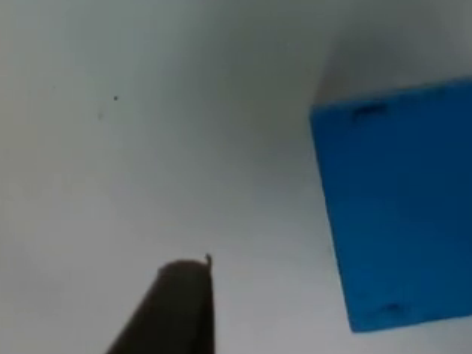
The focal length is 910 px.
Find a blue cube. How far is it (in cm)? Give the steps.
Position in the image: (441, 186)
Edge pixels: (424, 88), (465, 315)
Span in pixels = sqrt((465 - 424)**2 + (315 - 88)**2) = 231 px
Real span ~ 4.9 cm
Distance from the camera = focal length * real span / span in pixels = 910 * 4.9 / 231 = 19.3 cm
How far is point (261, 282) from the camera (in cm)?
24.9
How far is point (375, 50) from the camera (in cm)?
24.9
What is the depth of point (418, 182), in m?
0.197
